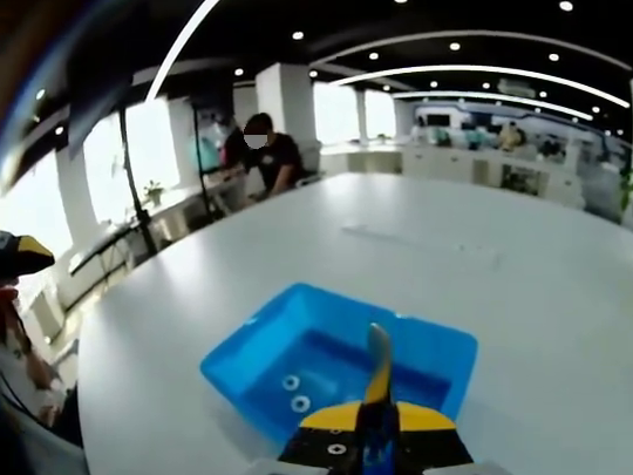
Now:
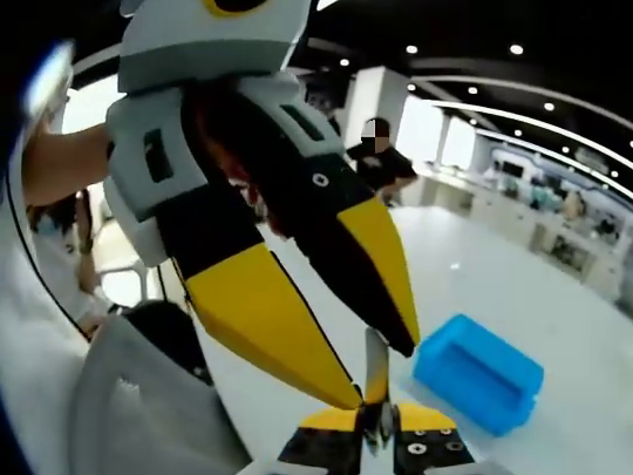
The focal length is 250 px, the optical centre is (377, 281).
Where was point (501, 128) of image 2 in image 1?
[416, 85]
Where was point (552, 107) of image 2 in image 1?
[458, 46]
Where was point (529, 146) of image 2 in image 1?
[449, 93]
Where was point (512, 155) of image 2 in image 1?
[436, 107]
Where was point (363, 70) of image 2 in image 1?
[260, 74]
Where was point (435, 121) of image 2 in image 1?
[348, 99]
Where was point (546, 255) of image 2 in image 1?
[496, 188]
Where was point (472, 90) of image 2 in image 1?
[374, 56]
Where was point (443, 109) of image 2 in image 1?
[352, 85]
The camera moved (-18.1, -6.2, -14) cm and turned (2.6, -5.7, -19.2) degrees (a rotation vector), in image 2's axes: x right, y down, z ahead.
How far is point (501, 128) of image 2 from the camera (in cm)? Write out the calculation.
In image 1: (416, 85)
Lens distortion: too large to triangulate
Depth by eye ≈ 398.2 cm
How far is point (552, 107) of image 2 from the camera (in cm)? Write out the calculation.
In image 1: (458, 46)
Lens distortion: too large to triangulate
Depth by eye ≈ 223.7 cm
